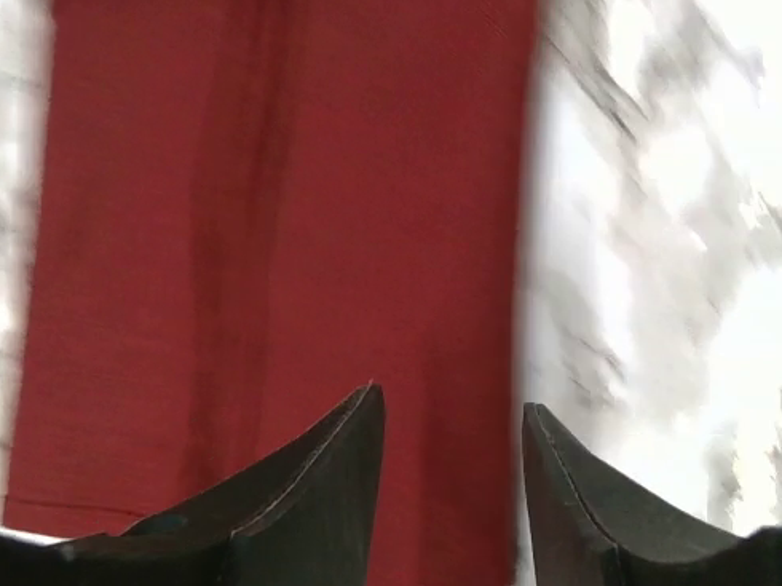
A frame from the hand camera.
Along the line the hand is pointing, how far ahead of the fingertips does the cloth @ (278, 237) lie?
6.9 centimeters
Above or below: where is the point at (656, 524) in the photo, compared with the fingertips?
below
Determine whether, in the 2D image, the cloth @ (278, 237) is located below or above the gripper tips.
above
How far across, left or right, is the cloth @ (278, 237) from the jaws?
left by 5.5 centimeters
